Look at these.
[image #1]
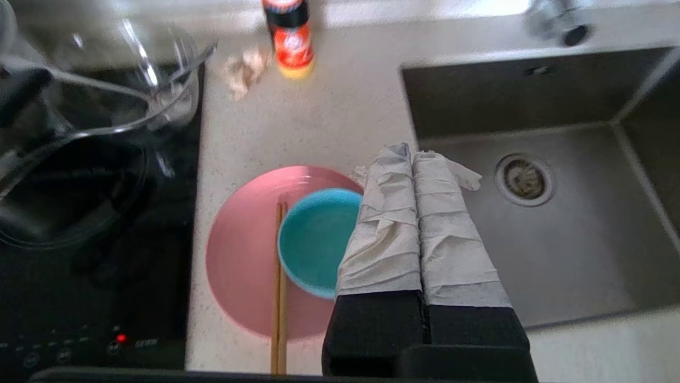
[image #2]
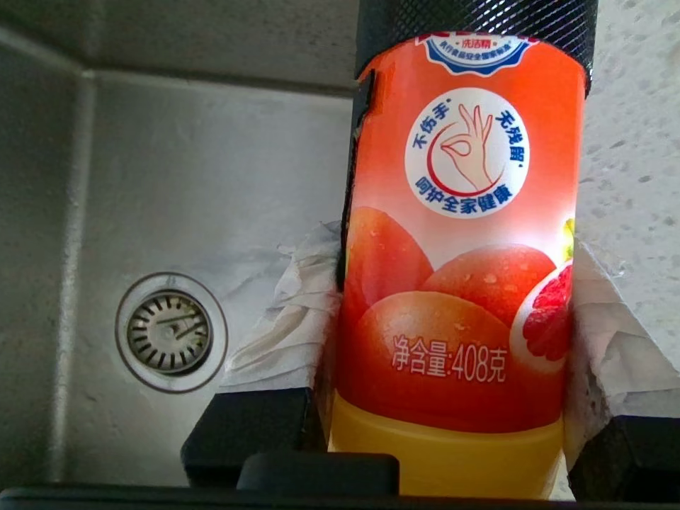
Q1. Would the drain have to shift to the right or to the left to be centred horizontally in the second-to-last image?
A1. Left.

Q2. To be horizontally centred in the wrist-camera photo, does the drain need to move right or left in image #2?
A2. Right.

